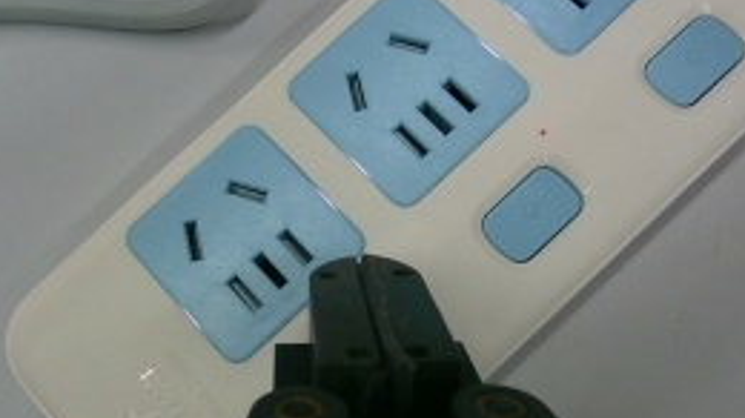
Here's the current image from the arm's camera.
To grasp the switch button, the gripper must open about 1.1cm.
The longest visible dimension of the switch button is 1.9cm.
